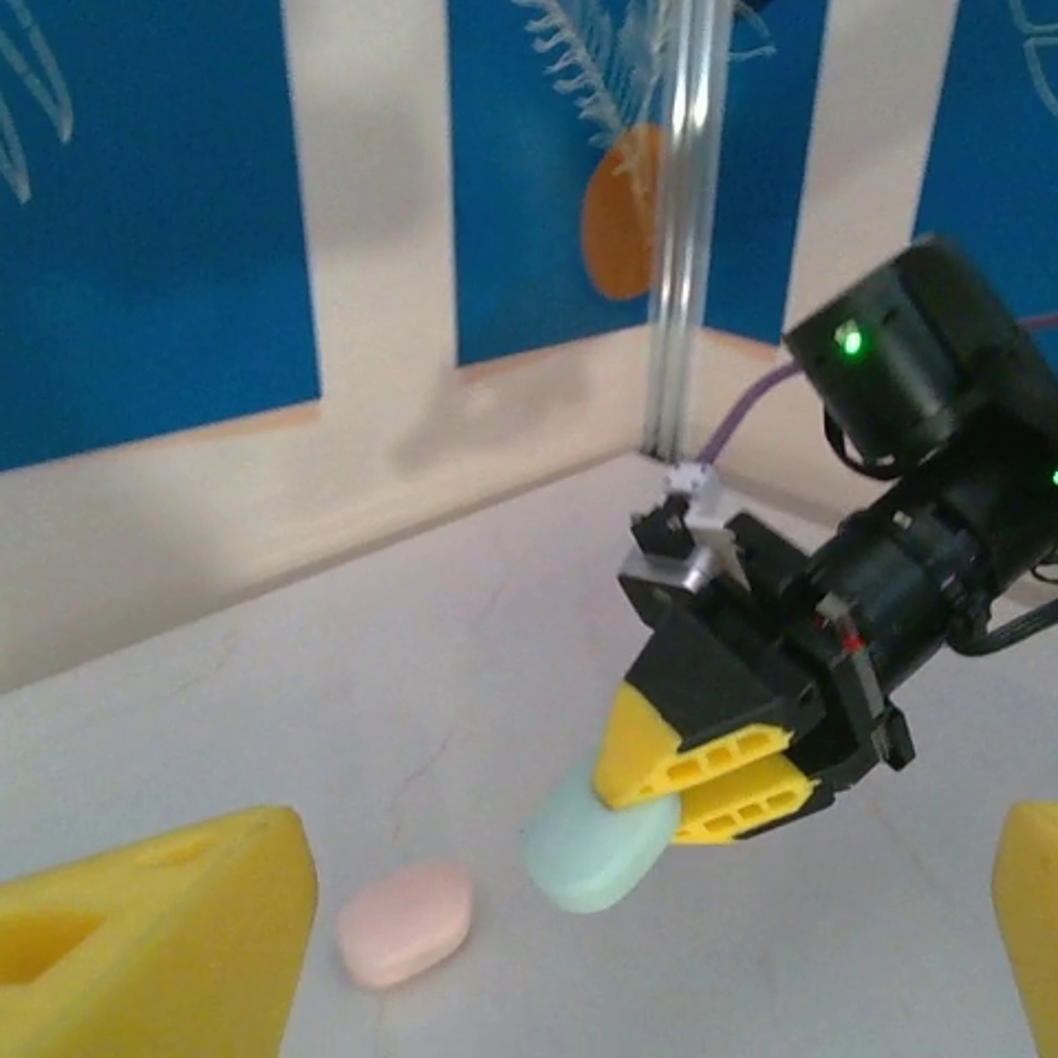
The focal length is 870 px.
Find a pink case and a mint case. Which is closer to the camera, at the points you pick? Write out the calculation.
Pink case: pixel (404, 924), depth ~ 37.0 cm
Mint case: pixel (596, 851), depth ~ 27.6 cm
Comparison: 27.6 < 37.0
Closer: mint case
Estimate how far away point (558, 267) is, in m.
0.78
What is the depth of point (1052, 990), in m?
0.08
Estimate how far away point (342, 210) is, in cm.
60.4
